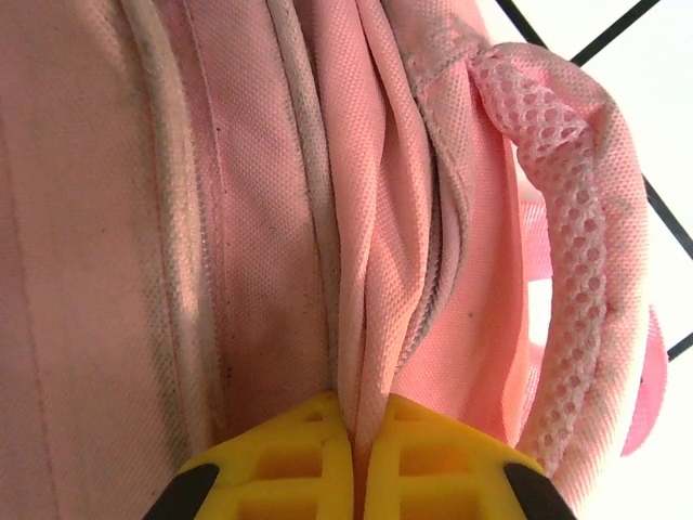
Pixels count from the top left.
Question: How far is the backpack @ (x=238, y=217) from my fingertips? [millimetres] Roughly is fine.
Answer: 52

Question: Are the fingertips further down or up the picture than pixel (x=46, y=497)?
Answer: up

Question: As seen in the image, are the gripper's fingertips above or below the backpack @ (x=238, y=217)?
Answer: below

